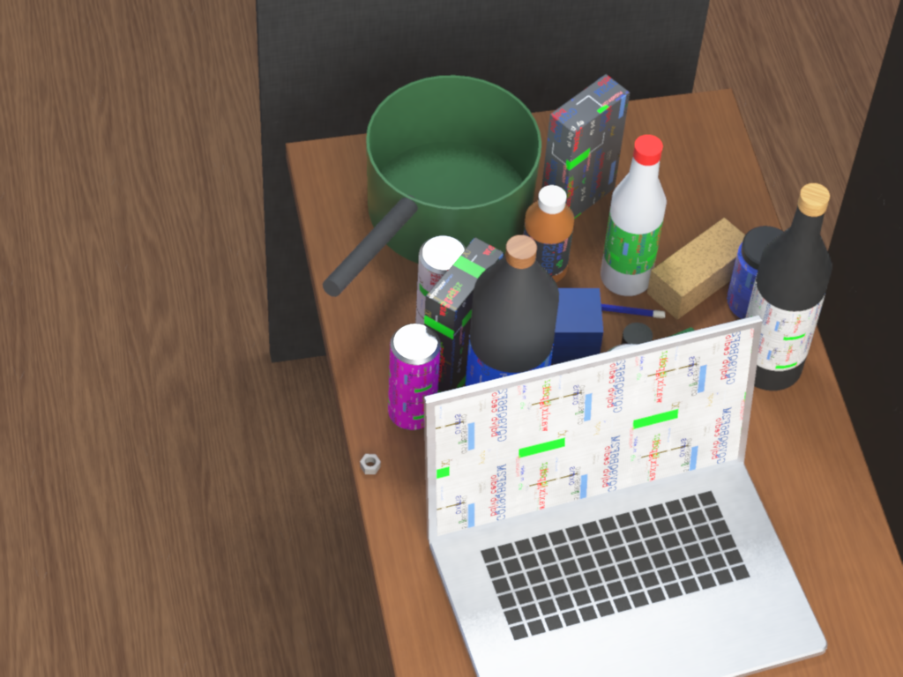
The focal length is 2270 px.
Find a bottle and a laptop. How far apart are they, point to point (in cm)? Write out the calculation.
Bottle: pixel (791, 293), depth ≈ 240.0 cm
Laptop: pixel (608, 519), depth ≈ 242.6 cm
Difference in the image plane ≈ 30.8 cm
Depth difference = 242.6 - 240.0 = 2.6 cm
Straight-line distance = √(difference in the image plane² + depth difference²) = √(30.8² + 2.6²) = 30.9 cm
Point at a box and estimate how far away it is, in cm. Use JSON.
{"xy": [586, 144], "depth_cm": 257.4}
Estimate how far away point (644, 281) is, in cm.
260.4
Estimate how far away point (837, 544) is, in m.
2.435
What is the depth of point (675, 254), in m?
2.597
